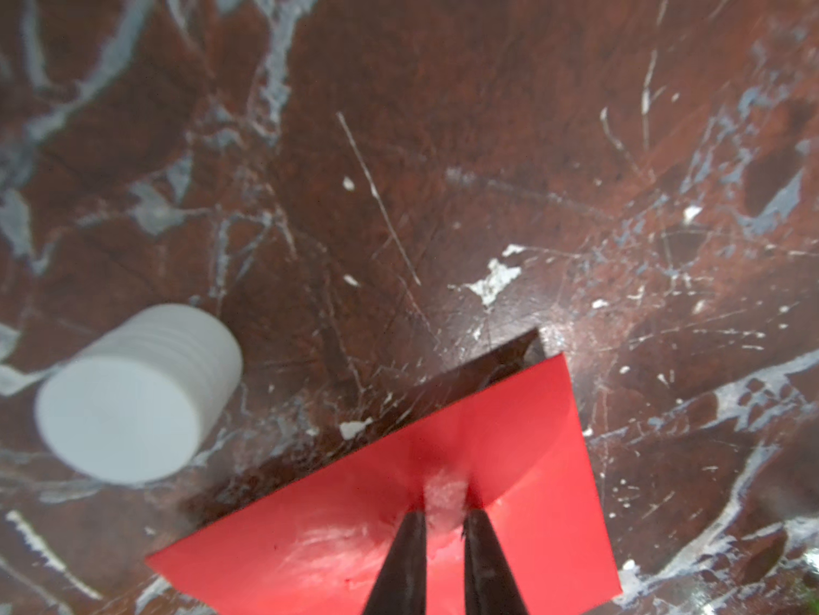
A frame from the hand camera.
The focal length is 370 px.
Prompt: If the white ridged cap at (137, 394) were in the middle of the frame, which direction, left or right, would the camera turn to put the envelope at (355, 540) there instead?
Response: right

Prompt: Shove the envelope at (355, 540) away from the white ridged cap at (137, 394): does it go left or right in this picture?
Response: right

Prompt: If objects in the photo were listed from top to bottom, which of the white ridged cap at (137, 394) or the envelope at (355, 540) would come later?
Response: the envelope

